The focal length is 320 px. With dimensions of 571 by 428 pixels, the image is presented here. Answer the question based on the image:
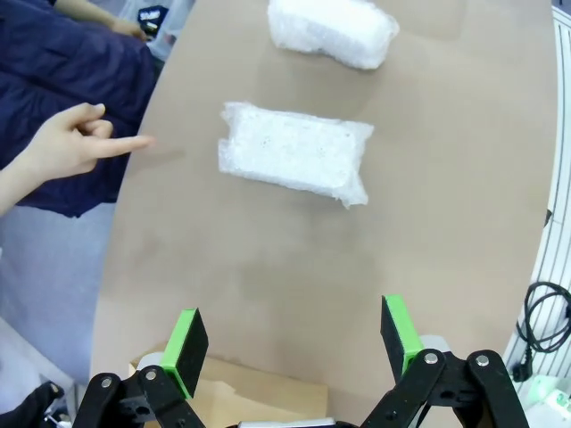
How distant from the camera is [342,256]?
1.282 feet

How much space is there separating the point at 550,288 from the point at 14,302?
2711 mm

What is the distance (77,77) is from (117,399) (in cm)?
50.0

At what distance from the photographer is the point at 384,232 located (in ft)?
1.26

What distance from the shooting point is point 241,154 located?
1.172 ft

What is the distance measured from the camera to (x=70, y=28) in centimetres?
35.4

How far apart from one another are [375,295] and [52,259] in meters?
1.92

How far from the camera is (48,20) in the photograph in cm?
30.9

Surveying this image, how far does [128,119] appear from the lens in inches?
20.85

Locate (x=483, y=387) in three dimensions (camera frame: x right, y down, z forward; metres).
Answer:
(0.058, 0.050, 0.075)

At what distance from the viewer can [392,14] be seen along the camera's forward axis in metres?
0.39

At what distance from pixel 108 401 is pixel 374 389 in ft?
1.25

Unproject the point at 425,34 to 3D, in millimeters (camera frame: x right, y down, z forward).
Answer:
(193, -262, 380)

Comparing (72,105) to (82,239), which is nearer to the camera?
(72,105)

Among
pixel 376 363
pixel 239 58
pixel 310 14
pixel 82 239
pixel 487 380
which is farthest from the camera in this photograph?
pixel 82 239

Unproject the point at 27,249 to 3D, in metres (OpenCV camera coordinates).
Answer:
(-1.693, 0.194, 1.603)

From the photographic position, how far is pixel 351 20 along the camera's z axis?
1.039 ft

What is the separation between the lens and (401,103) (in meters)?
0.38

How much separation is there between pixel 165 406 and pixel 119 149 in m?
0.31

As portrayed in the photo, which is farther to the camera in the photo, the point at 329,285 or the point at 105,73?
the point at 105,73

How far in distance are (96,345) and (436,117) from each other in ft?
2.03

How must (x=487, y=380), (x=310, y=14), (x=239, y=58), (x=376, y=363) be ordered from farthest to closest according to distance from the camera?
(x=239, y=58)
(x=376, y=363)
(x=310, y=14)
(x=487, y=380)

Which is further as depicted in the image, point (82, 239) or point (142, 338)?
point (82, 239)
